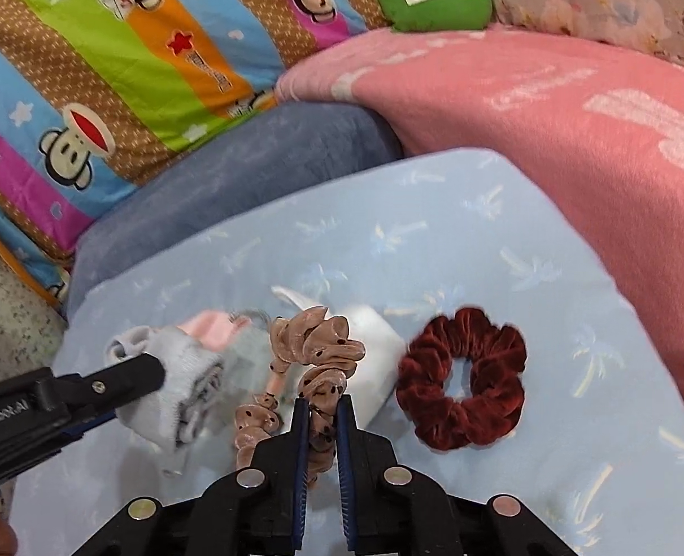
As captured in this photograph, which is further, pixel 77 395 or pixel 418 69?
pixel 418 69

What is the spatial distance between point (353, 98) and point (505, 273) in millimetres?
529

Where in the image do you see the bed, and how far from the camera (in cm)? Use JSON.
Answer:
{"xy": [566, 474], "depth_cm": 13.3}

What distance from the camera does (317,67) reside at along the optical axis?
0.783m

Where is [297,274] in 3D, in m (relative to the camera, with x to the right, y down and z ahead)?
(-0.039, -0.003, 0.308)

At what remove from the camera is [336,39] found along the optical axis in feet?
2.843

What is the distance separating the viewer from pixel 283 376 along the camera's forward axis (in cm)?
14.7

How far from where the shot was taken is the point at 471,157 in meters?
0.367

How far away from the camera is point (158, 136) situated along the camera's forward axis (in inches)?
29.57

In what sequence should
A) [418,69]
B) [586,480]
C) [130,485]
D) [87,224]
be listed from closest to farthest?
[586,480] < [130,485] < [418,69] < [87,224]

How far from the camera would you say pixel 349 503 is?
0.067 m

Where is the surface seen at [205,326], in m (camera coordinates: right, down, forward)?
(-0.122, 0.041, 0.295)

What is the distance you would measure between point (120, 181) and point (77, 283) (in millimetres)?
331

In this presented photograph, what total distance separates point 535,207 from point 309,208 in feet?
0.769

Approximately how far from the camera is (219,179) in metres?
0.606

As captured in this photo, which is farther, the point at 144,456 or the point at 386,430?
the point at 144,456

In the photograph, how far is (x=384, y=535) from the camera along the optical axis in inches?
2.31

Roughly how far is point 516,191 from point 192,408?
12.66 inches

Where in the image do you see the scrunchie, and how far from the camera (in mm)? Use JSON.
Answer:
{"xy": [462, 379], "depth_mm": 194}
